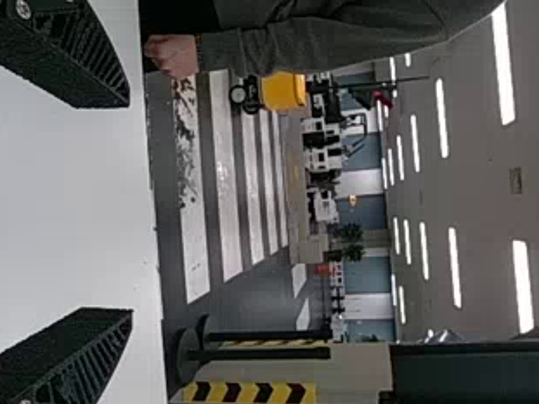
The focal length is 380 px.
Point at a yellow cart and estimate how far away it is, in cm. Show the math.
Pixel: (274, 92)
Edge pixels: (229, 97), (305, 89)
Size in the image = √((305 - 229)² + (97 - 89)²) = 76 px
Actual size ≈ 76.5 cm
Depth = focal length × actual size / size in the image = 380 × 76.5 / 76 = 382.5 cm
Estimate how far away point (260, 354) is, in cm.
215.7
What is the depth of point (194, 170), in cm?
270.2
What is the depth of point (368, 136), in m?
11.311
